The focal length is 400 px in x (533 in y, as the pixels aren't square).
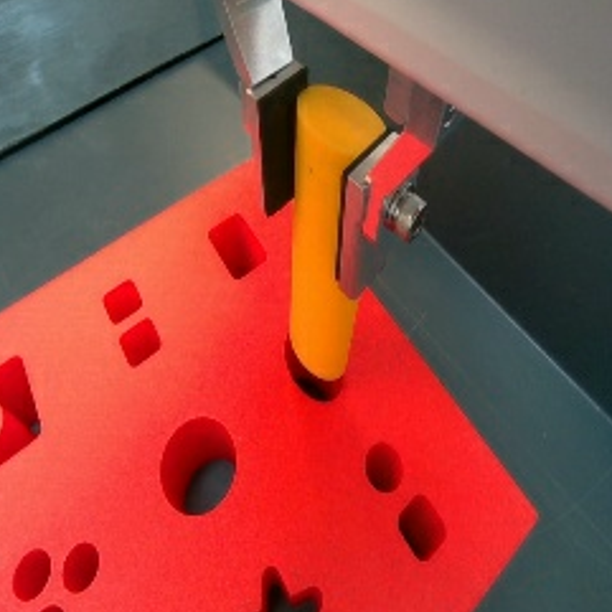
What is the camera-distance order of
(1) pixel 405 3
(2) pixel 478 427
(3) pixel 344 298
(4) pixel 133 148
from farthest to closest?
(4) pixel 133 148
(2) pixel 478 427
(3) pixel 344 298
(1) pixel 405 3

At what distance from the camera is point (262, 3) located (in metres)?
0.120

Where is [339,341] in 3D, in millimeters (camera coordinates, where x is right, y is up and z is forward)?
(15, -12, 176)

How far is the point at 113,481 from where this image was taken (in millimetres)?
181

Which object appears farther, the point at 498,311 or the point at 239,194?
the point at 498,311

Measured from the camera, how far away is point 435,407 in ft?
0.664

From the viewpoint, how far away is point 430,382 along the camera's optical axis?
20.8 cm

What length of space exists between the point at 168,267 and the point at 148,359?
1.80 inches

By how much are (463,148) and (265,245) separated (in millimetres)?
149

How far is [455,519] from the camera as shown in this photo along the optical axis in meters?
0.180

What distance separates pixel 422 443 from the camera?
19.5 cm

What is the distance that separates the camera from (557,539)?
0.736 ft

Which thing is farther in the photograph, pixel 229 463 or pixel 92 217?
pixel 92 217

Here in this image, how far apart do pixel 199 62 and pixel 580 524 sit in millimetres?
427

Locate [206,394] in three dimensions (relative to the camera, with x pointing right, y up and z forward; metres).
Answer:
(-0.050, -0.034, 0.201)

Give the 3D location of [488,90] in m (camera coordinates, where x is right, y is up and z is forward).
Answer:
(0.030, 0.026, 0.065)

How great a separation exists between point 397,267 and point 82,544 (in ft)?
0.770

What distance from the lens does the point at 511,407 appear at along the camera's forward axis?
0.257 metres

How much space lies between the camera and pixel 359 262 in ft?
0.422

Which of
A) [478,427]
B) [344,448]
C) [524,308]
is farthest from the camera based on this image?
[524,308]

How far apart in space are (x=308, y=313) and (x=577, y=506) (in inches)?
7.53

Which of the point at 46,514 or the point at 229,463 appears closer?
the point at 46,514

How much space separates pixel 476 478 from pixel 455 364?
0.089 metres
